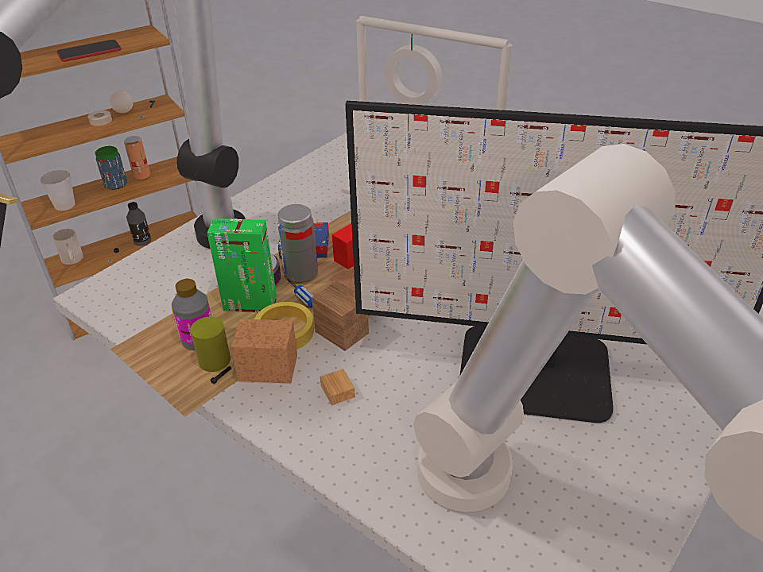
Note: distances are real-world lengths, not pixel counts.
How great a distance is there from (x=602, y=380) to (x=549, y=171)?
1.180 ft

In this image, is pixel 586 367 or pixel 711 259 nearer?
pixel 711 259

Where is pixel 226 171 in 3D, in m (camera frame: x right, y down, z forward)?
(-0.272, -0.202, 1.258)

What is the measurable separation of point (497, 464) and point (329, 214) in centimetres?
68.2

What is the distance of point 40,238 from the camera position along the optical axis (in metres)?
2.827

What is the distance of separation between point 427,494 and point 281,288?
1.582 feet

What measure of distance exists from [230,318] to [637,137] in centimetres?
69.3

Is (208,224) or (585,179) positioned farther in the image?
(208,224)

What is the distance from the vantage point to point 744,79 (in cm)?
388.6

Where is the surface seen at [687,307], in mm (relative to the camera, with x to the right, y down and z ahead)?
(211, 15, 492)

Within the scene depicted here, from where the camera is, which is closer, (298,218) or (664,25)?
(298,218)

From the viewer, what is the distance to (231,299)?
118.0 centimetres

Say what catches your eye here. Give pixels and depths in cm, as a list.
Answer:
- bottle (188, 309): 107.7 cm
- box (265, 350): 102.7 cm

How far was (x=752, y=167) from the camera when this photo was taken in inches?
31.82

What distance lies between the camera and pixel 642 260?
1.713 feet

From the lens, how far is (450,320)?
103.5 centimetres

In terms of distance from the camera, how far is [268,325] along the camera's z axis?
106.1 centimetres

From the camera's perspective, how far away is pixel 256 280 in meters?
1.151
